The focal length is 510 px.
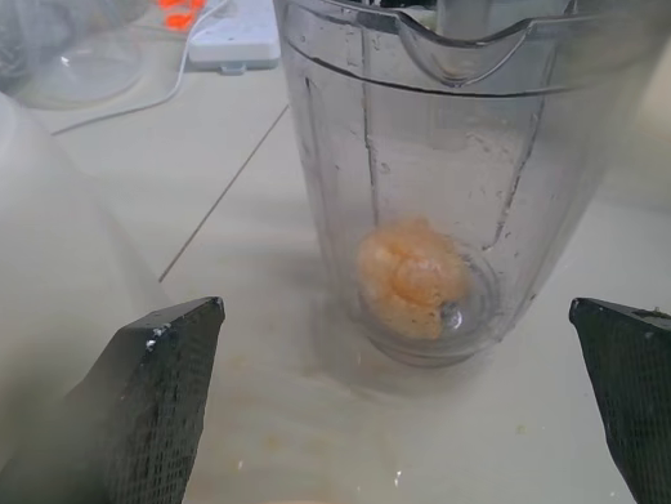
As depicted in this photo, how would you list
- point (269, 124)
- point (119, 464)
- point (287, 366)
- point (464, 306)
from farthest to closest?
point (269, 124) > point (287, 366) > point (464, 306) > point (119, 464)

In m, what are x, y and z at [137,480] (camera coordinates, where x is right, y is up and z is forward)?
(-0.025, -0.028, 0.062)

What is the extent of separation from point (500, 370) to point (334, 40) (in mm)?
183

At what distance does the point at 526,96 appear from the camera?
0.12 metres

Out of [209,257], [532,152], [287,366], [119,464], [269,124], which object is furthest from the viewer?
[269,124]

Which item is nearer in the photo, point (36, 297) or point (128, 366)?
point (128, 366)

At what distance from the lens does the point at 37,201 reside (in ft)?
0.49

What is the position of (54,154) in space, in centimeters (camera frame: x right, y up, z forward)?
(-9.0, 3.2, 16.6)

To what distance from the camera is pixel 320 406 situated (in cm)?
24.0

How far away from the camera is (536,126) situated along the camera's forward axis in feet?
0.43

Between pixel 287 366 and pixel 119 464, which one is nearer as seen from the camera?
pixel 119 464

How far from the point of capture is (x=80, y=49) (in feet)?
1.64

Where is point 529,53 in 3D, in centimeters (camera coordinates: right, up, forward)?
(4.3, 4.4, 11.4)

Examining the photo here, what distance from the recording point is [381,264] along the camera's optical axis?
20.8 cm

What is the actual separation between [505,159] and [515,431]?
0.460 feet

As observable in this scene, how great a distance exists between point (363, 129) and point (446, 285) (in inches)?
3.16

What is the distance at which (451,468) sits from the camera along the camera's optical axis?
214mm

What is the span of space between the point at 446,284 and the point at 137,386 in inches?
6.01

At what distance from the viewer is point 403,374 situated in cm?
25.0

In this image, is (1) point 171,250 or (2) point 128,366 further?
(1) point 171,250

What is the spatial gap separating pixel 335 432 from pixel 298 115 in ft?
0.47

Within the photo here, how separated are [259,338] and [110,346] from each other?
0.20 meters

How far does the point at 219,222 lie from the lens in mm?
340
